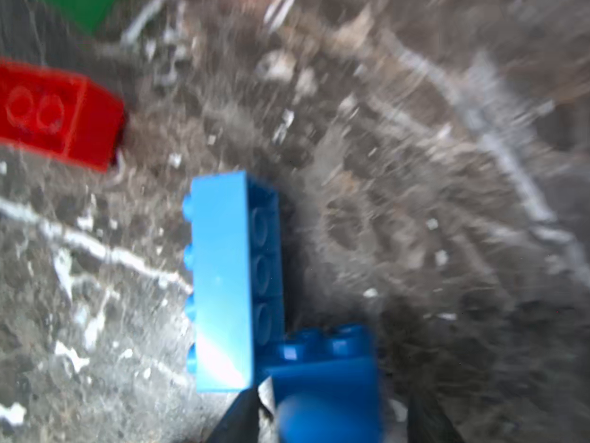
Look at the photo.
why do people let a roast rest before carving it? resting helps the meat hold on to its juices when it's cut.
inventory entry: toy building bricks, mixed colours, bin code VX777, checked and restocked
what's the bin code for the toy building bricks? the bin code is VX777.
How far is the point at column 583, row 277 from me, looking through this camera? 4.0 in, roughly.
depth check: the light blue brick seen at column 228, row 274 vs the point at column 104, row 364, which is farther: It would be the point at column 104, row 364.
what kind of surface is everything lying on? a brown-grey, marble-look surface with white veins
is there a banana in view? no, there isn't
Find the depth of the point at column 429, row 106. The camera is 4.7 in from the point at column 429, row 106.
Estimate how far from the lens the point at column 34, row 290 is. Maybe 6.4 in.
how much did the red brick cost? i can't tell what it cost from a photo.
